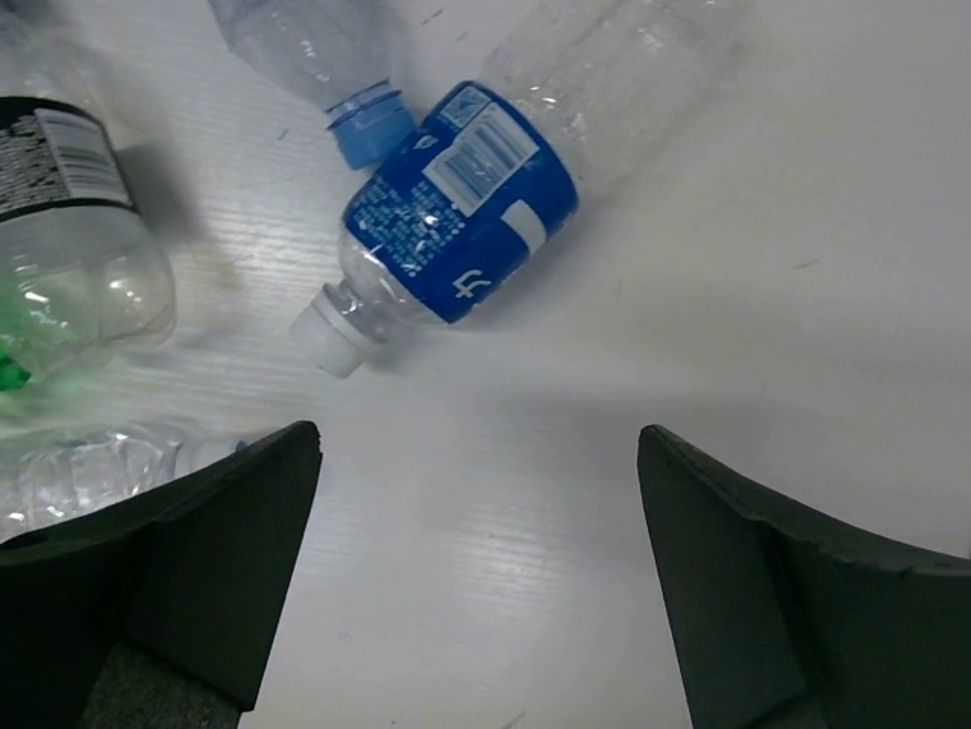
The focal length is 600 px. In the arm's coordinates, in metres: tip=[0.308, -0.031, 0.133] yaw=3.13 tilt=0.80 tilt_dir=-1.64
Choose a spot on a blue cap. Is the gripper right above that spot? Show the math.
Blue cap: at (369, 132)
Where the gripper would land: (475, 382)
Offset right in the image ≈ -0.040 m
Offset up in the image ≈ 0.101 m
Image right, in the arm's axes = (cos(yaw), sin(yaw)) = (cos(3.13), sin(3.13)) = (-1.000, 0.012)
Image up, in the arm's axes = (-sin(yaw), cos(yaw)) = (-0.012, -1.000)
Move = offset right · image right + offset up · image up = -0.040 · (-1.000, 0.012) + 0.101 · (-0.012, -1.000) = (0.039, -0.101) m
Goal = tip + move = (0.308, -0.031) + (0.039, -0.101) = (0.347, -0.132) m
Distance to move = √(0.039² + (-0.101)²) = 0.108 m
Lined up (within 0.02 m)? 0.108 ≥ 0.02, so no
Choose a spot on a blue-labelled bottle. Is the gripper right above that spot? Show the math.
Blue-labelled bottle: at (565, 113)
Where the gripper would land: (475, 382)
Offset right in the image ≈ 0.040 m
Offset up in the image ≈ 0.117 m
Image right, in the arm's axes = (cos(yaw), sin(yaw)) = (cos(3.13), sin(3.13)) = (-1.000, 0.012)
Image up, in the arm's axes = (-sin(yaw), cos(yaw)) = (-0.012, -1.000)
Move = offset right · image right + offset up · image up = 0.040 · (-1.000, 0.012) + 0.117 · (-0.012, -1.000) = (-0.041, -0.117) m
Goal = tip + move = (0.308, -0.031) + (-0.041, -0.117) = (0.267, -0.148) m
Distance to move = √((-0.041)² + (-0.117)²) = 0.124 m
Lined up (within 0.02 m)? 0.124 ≥ 0.02, so no
